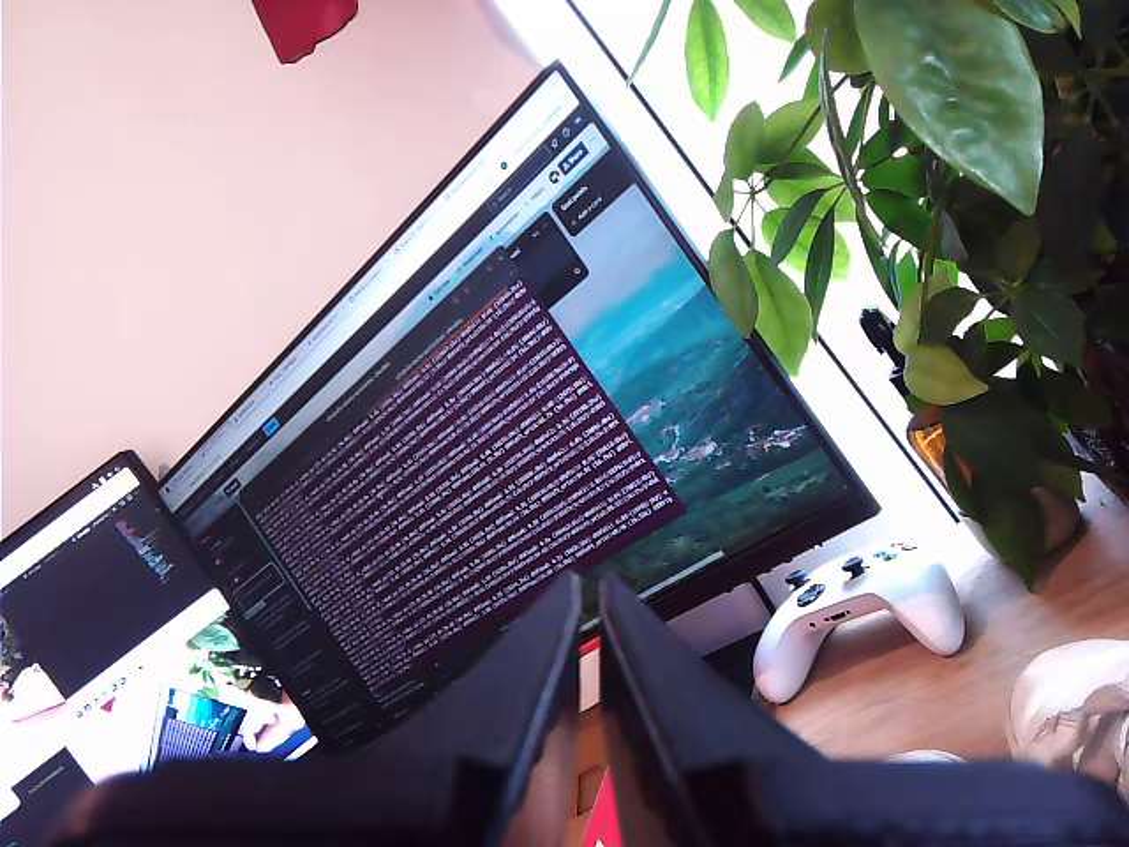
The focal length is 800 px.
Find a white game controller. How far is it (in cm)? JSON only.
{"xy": [907, 583], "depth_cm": 51.7}
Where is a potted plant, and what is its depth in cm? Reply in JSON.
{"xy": [974, 115], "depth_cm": 34.5}
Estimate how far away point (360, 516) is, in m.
0.644
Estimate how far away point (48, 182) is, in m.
0.789
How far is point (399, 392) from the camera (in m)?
0.594
